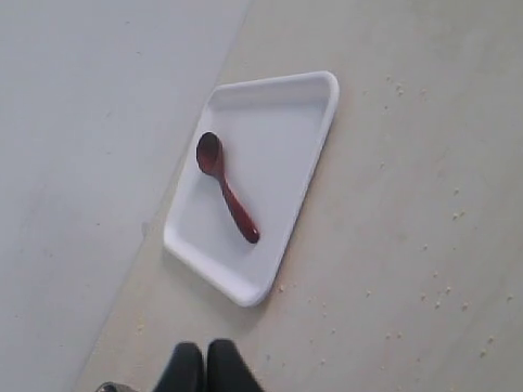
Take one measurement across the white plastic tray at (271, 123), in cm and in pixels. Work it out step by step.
Real size ≈ 20.0 cm
Opposite edges: (208, 281), (281, 77)
Size in pixels = sqrt((281 - 208)^2 + (281 - 77)^2) = 217 px
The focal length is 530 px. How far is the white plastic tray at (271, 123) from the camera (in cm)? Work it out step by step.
Distance from the camera = focal length * real size / size in pixels = 530 * 20.0 / 217 = 48.8 cm
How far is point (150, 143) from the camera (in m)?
0.666
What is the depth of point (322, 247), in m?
0.378
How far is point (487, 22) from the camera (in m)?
0.308
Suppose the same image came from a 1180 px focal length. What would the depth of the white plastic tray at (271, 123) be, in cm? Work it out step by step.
Distance from the camera = focal length * real size / size in pixels = 1180 * 20.0 / 217 = 108.8 cm
